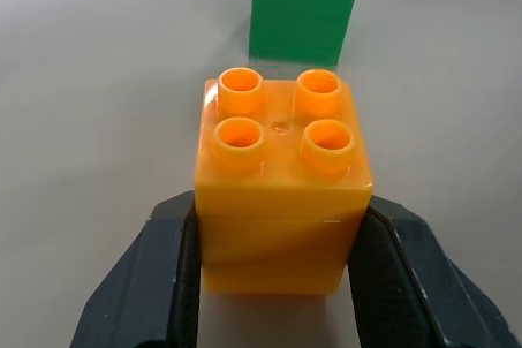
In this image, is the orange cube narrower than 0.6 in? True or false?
false

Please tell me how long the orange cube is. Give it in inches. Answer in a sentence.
At its longest, the orange cube measures roughly 1.8 in.

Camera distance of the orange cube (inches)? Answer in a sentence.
Looking through the camera, the orange cube is about 3.2 in away.

